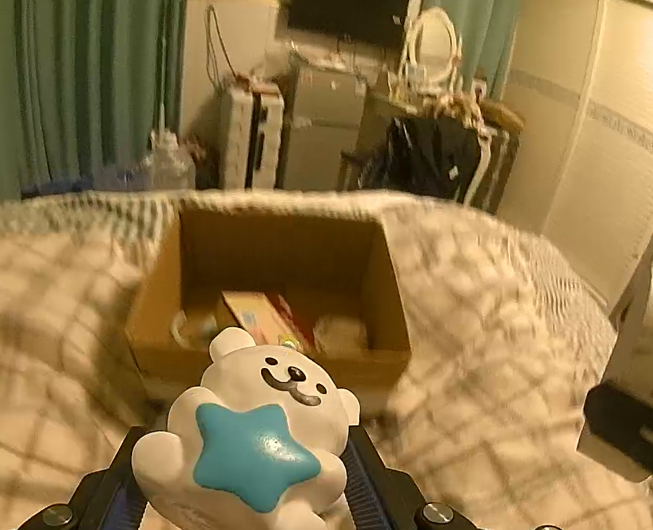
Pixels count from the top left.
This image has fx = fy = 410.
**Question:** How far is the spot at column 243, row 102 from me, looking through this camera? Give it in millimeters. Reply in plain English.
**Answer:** In this image, the depth of the spot at column 243, row 102 is roughly 1857 mm.

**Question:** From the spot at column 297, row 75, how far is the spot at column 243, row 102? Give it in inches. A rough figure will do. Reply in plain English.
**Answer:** The actual distance between the spot at column 297, row 75 and the spot at column 243, row 102 is close to 13 in.

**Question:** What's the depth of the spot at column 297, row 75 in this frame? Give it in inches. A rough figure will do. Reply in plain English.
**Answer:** The distance from the camera to the spot at column 297, row 75 is 77 in.

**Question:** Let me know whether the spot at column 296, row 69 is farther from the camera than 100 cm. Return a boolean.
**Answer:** True

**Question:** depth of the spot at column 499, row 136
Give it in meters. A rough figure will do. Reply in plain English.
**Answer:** Along the camera's viewing axis, the spot at column 499, row 136 is 2.50 m out.

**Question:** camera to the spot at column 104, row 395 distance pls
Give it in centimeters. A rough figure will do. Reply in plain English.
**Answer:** The z-distance from the camera to the spot at column 104, row 395 is 29 cm.

